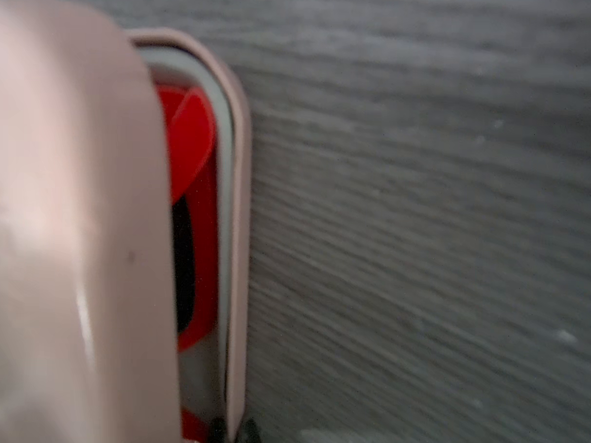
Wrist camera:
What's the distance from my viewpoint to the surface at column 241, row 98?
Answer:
around 2.5 inches
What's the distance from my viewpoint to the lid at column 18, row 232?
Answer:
around 1.7 inches
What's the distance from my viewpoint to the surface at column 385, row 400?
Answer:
around 2.8 inches
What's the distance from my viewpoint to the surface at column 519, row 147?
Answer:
around 2.1 inches
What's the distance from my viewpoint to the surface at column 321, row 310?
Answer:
around 2.9 inches
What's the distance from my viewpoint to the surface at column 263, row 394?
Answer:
around 3.4 inches
